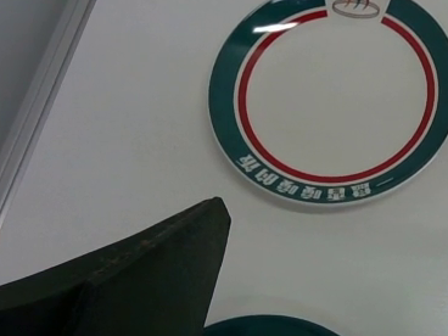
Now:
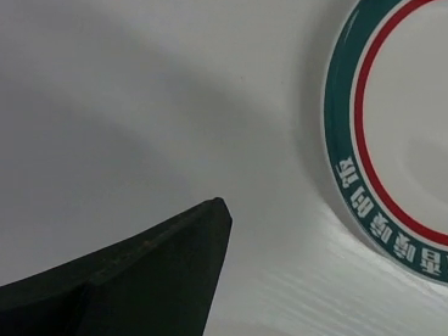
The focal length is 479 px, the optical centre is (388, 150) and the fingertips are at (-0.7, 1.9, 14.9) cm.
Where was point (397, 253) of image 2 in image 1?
[304, 197]
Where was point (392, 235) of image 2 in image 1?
[299, 189]
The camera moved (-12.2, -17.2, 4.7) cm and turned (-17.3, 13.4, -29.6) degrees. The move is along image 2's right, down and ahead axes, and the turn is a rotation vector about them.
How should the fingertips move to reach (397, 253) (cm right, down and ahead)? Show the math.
Same point in image 1: (304, 197)
Lens distortion: small
Without the rotation = (304, 197) rotated by (17.3, -13.4, 29.6) degrees = (206, -30)
Disparity in y = -30 − 253 = -283 px
Pixels from centre = -30 − 150 = -180 px
Depth = (focal length × move down − pixels from centre × move ahead) ÷ disparity = (479 × (-17.2) − (-180) × 4.7) ÷ (-283) = (-8238.8 − (-846)) ÷ (-283) = -7392.8 ÷ (-283) = 26.1 cm
Right of the camera = (x − centre x) × depth ÷ focal length = (397 − 388) × 26.1 ÷ 479 = 0.5 cm
Down from the camera = (y − centre y) × depth ÷ focal length = (253 − 150) × 26.1 ÷ 479 = 5.6 cm
From the fingertips = (right, down, depth) − fingertips = (0.5, 5.6, 26.1) − (-0.7, 1.9, 14.9) = (1.2, 3.7, 11.2) cm
Would closing now pinch that exact spot? no
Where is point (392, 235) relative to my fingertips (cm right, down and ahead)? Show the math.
Same point in image 1: (299, 189)
Lens distortion: small
Without the rotation = (299, 189) rotated by (17.3, -13.4, 29.6) degrees = (205, -41)
Disparity in y = -41 − 235 = -276 px
Pixels from centre = -41 − 150 = -191 px
Depth = (focal length × move down − pixels from centre × move ahead) ÷ disparity = (479 × (-17.2) − (-191) × 4.7) ÷ (-276) = (-8238.8 − (-897.7)) ÷ (-276) = -7341.1 ÷ (-276) = 26.6 cm
Right of the camera = (x − centre x) × depth ÷ focal length = (392 − 388) × 26.6 ÷ 479 = 0.2 cm
Down from the camera = (y − centre y) × depth ÷ focal length = (235 − 150) × 26.6 ÷ 479 = 4.7 cm
From the fingertips = (right, down, depth) − fingertips = (0.2, 4.7, 26.6) − (-0.7, 1.9, 14.9) = (0.9, 2.8, 11.7) cm
Would closing now pinch that exact spot? no
